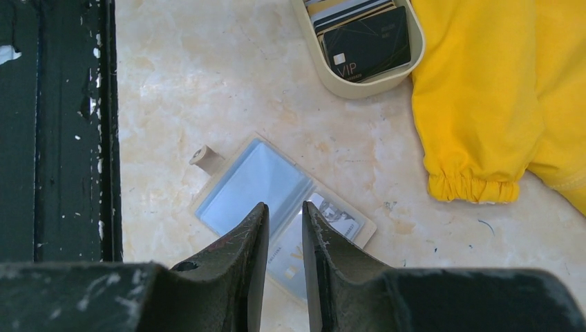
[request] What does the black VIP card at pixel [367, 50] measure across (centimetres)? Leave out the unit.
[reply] 5.3
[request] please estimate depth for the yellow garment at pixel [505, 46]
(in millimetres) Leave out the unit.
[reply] 258
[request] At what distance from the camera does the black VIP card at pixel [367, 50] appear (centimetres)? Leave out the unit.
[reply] 29.1
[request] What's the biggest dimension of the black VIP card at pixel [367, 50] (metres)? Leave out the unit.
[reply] 0.086
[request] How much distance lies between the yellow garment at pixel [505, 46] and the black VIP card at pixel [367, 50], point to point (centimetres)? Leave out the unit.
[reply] 11.8
